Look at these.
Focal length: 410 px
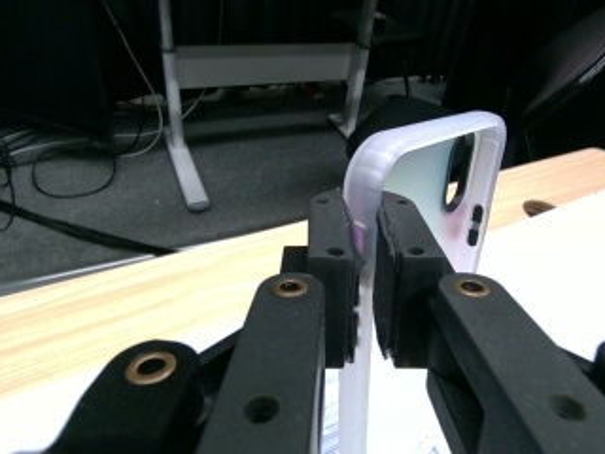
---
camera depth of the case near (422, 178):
166 mm
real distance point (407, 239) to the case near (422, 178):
88 mm
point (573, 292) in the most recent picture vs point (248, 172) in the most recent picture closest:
point (573, 292) in the most recent picture
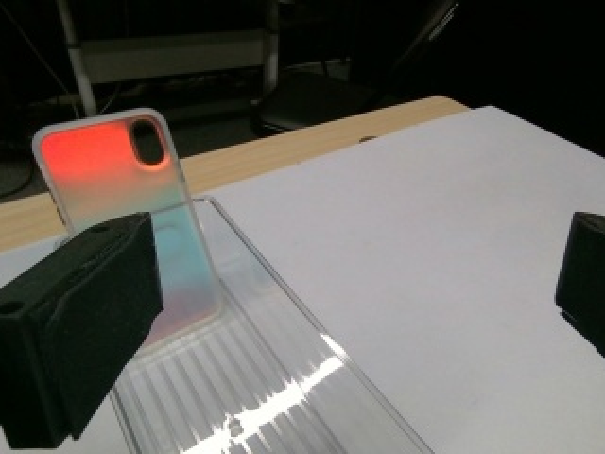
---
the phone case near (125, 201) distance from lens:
262 mm
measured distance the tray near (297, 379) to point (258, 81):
2181 mm
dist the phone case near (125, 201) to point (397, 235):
239 mm
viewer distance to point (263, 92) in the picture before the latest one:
2158 mm
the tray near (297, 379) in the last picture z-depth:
269 mm
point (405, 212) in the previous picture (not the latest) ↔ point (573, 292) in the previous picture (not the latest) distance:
309 mm
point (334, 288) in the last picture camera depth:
332 mm
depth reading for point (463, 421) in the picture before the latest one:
64 mm
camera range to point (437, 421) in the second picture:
253 mm
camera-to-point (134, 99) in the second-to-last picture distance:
1757 mm
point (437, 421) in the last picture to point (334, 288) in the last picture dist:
123 mm
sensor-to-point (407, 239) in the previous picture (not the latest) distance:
85 mm
